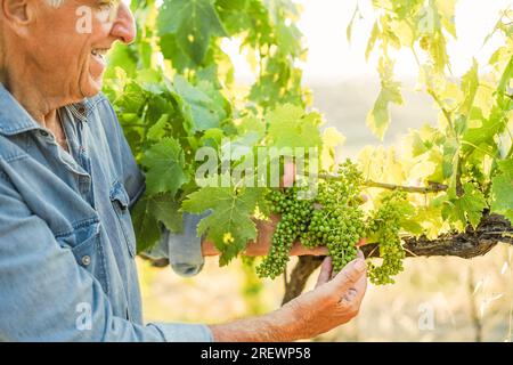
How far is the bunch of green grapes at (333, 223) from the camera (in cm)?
192.2
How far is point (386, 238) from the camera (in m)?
1.939
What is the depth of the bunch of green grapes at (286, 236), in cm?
194.4
